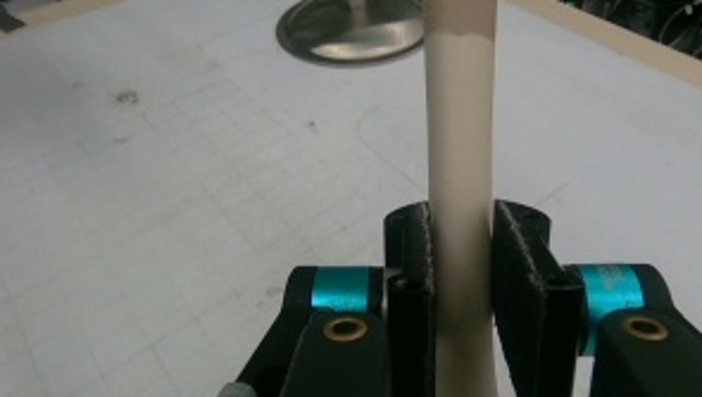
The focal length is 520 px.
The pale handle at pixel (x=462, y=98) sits 0.091 metres from the camera.
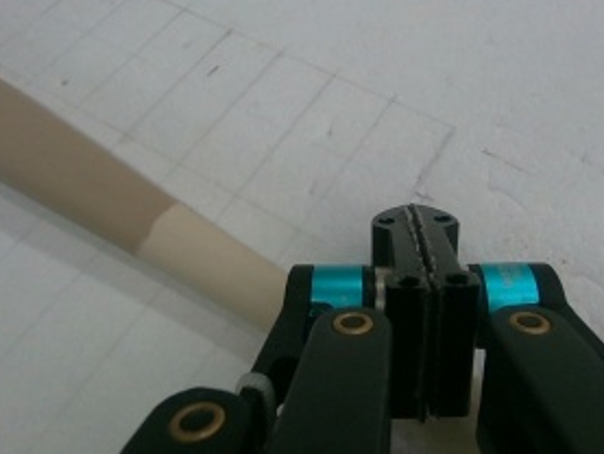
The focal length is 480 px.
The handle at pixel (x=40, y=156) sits 0.133 metres from the camera.
